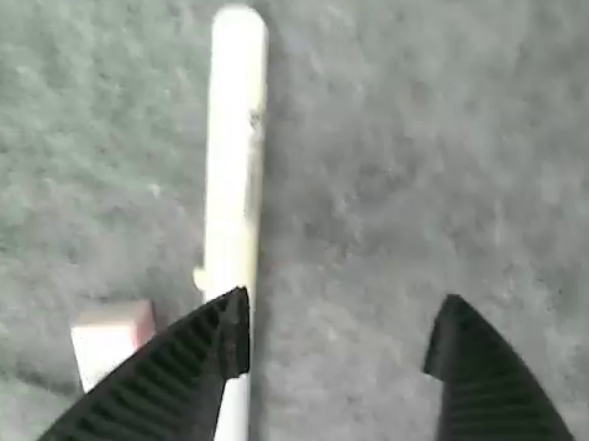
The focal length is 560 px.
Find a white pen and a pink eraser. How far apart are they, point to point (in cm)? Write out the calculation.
White pen: pixel (237, 134), depth ≈ 12.8 cm
Pink eraser: pixel (110, 340), depth ≈ 13.3 cm
Gap across the image ≈ 5.7 cm
Depth gap = 13.3 − 12.8 = 0.5 cm
Distance = √(gap across the image² + depth gap²) = √(5.7² + 0.5²) = 5.7 cm
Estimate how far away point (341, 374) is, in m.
0.153
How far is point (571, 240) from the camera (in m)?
0.144
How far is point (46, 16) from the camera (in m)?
0.126
